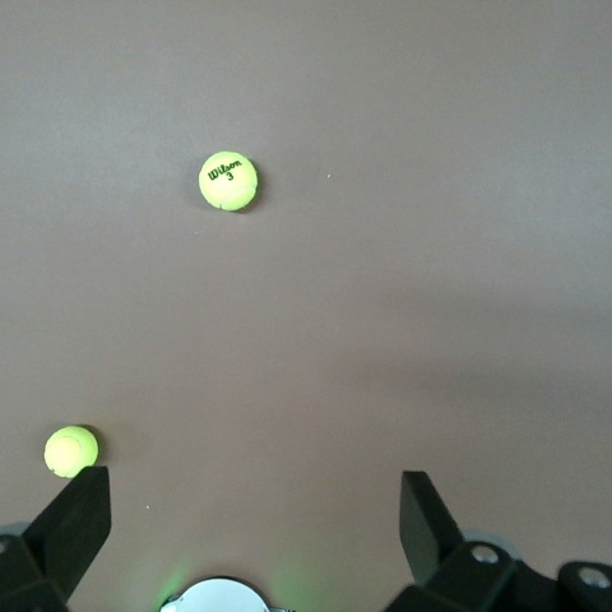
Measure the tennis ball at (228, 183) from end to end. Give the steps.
Physical span ≈ 6.5 cm
Opposite edges: (228, 152), (228, 209)
Apparent span = 209 - 152 = 57 px
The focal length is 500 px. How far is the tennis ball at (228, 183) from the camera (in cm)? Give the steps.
Distance = focal length × physical span / apparent span = 500 × 6.5 / 57 = 57.0 cm
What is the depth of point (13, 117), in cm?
61.9
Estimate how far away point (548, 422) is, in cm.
67.1
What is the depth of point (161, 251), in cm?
64.5
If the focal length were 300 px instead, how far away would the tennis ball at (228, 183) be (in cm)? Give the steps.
Distance = focal length × physical span / apparent span = 300 × 6.5 / 57 = 34.2 cm
